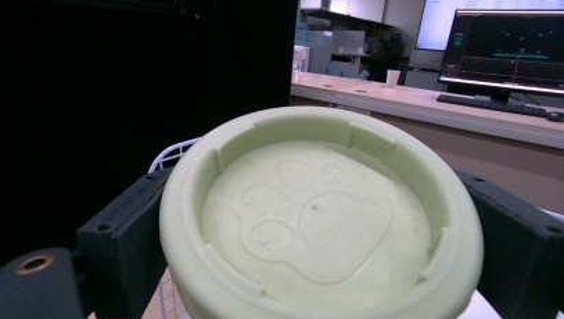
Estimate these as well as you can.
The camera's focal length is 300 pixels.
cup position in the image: x=319, y=223
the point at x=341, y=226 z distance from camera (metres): 0.082
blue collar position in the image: Can't see any blue collar
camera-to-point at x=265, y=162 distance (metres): 0.096
